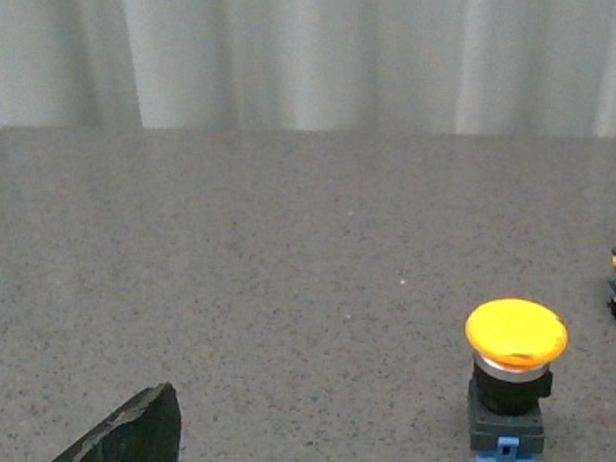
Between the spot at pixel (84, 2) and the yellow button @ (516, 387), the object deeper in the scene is the spot at pixel (84, 2).
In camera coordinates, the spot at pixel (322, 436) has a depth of 0.304 m.
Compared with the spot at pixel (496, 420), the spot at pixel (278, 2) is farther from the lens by 0.393 m.
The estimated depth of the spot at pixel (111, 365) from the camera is 0.358 m.
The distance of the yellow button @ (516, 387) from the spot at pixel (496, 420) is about 0.018 m.
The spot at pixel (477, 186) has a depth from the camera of 0.550 m.
